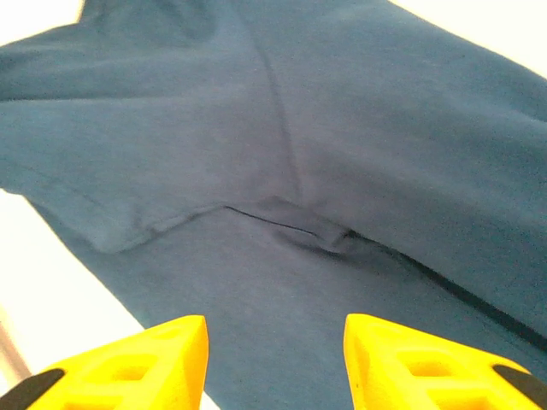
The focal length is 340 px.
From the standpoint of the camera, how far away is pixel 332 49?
0.553ft

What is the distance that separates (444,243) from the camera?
0.466 ft

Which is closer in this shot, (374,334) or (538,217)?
(374,334)

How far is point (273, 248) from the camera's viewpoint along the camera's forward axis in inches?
6.62

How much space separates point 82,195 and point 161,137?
0.06 m

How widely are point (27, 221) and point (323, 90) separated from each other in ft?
0.71

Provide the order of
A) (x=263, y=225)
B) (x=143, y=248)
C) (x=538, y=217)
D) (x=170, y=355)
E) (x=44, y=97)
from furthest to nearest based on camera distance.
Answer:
(x=44, y=97) → (x=143, y=248) → (x=263, y=225) → (x=538, y=217) → (x=170, y=355)

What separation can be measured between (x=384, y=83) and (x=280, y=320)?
0.407 ft

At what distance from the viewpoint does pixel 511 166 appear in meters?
0.14

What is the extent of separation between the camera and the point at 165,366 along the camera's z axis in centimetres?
6.5

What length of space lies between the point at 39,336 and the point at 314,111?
0.23m

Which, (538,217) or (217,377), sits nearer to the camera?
(538,217)

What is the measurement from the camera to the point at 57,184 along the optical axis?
0.22 m

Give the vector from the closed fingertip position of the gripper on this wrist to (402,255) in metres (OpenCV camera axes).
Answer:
(0.057, -0.013, 0.054)

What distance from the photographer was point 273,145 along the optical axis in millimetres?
174

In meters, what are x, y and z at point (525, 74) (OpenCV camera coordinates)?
(0.107, -0.055, 0.139)

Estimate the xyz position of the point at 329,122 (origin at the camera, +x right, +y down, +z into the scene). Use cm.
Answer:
(3.0, -4.1, 16.5)

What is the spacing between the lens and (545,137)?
0.13 m

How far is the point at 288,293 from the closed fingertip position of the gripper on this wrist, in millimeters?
71

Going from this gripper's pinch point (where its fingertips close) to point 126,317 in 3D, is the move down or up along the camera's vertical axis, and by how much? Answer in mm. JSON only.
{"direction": "down", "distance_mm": 30}

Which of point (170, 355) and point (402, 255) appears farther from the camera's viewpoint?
point (402, 255)

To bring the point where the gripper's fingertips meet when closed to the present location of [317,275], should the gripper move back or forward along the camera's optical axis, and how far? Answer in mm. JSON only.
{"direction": "forward", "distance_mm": 66}

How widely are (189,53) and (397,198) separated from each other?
145 millimetres

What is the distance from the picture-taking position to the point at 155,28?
0.688 feet

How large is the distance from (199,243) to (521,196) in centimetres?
15.0

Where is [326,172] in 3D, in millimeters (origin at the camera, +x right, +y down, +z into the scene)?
(28, -16, 163)

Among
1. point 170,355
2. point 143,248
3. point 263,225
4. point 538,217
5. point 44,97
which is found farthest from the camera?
point 44,97
